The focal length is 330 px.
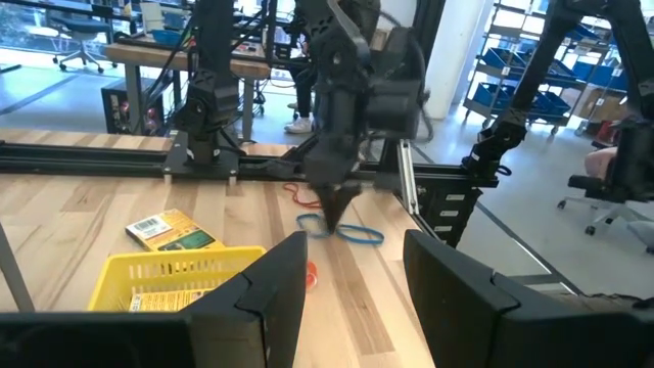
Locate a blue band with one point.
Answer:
[342, 232]

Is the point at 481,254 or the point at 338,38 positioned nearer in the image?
the point at 338,38

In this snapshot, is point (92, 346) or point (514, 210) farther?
point (514, 210)

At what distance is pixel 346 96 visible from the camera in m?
0.412

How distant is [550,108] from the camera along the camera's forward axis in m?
4.579

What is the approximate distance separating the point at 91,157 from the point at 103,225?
19.5 centimetres

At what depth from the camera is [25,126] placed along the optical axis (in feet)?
8.130

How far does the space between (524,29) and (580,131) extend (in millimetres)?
1827

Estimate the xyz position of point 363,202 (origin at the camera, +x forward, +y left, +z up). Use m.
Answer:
(0.610, -0.063, -0.029)

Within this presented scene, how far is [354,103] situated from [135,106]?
177.7cm

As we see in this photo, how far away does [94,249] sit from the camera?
401 millimetres

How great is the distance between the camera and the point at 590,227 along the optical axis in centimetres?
248.4

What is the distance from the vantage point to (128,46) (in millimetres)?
1673

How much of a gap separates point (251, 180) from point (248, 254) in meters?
0.275

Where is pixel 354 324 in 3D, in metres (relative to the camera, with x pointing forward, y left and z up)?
(0.363, -0.027, -0.151)

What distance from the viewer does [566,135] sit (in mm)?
5144

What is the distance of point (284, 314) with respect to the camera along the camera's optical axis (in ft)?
0.236

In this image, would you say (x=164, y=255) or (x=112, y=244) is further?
(x=112, y=244)
